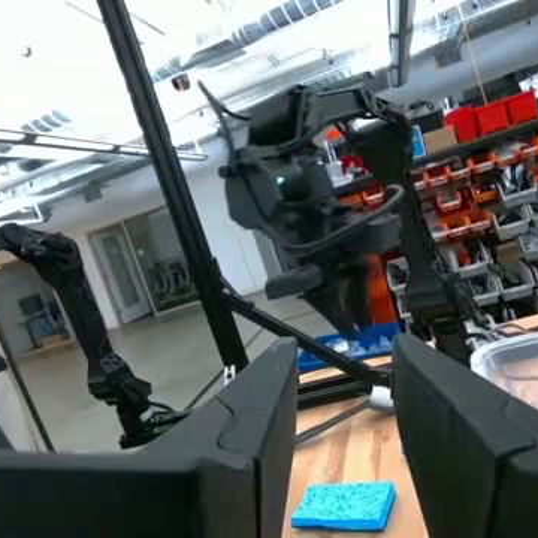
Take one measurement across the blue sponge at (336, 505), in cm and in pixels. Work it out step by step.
Actual span ≈ 10.4 cm
Edges: (299, 505), (392, 505)
Span in the image = 392 − 299 = 93 px
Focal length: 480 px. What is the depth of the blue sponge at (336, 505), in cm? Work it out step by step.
Distance from the camera = focal length × actual span / span in the image = 480 × 10.4 / 93 = 53.7 cm
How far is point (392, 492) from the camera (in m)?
0.515
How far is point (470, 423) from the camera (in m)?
0.067
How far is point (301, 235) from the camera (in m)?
0.492
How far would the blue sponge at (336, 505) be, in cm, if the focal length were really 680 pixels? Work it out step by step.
Distance from the camera = focal length × actual span / span in the image = 680 × 10.4 / 93 = 76.0 cm
